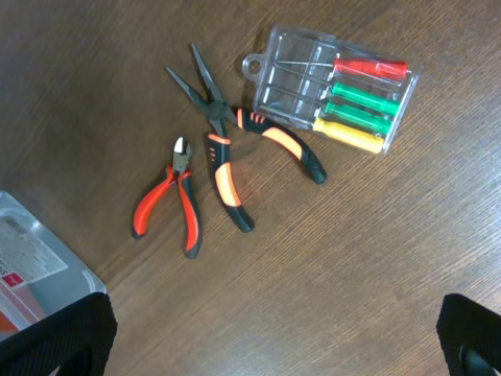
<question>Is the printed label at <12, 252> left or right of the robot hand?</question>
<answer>left</answer>
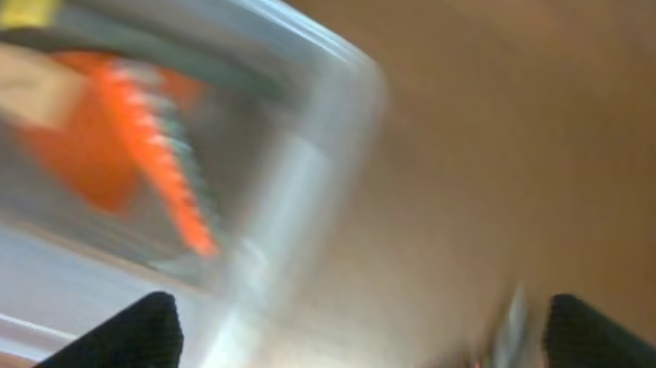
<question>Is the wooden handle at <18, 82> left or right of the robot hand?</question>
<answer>left</answer>
